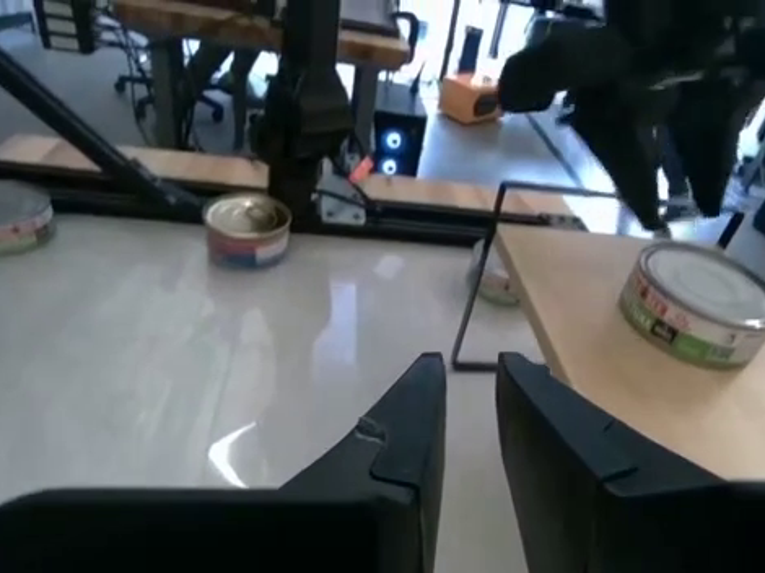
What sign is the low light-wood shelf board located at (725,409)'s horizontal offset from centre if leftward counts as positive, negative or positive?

negative

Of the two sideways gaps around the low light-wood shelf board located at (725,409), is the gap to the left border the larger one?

yes

